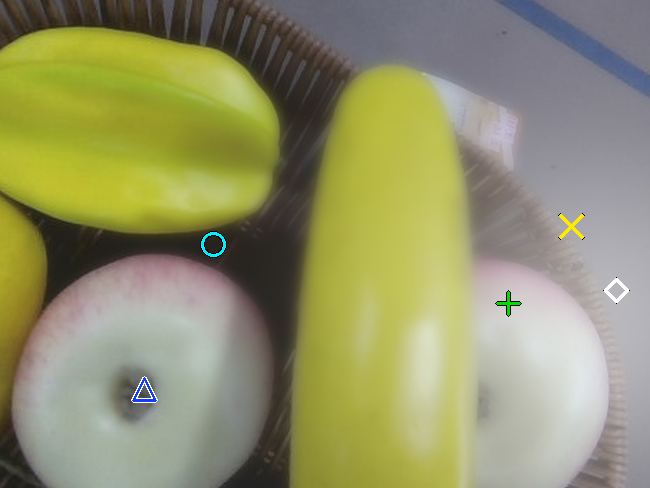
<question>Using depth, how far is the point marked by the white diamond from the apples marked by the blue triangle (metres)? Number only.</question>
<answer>0.219</answer>
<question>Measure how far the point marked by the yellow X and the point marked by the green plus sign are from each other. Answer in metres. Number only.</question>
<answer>0.108</answer>
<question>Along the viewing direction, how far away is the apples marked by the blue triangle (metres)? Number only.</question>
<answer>0.186</answer>
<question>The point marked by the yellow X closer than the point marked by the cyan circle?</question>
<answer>no</answer>
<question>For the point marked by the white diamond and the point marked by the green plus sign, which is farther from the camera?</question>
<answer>point marked by the white diamond</answer>
